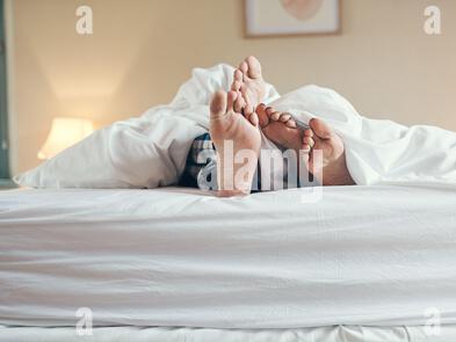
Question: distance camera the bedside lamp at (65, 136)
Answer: 3.92 meters

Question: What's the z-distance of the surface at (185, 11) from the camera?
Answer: 4.05 meters

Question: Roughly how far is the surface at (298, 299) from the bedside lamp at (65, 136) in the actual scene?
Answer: 2.22 meters

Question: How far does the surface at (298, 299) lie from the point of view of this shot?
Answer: 1.97 meters

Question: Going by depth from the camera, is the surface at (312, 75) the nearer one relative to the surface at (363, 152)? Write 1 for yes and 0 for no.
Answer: 0

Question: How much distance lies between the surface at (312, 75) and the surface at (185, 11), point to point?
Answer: 0.67 meters

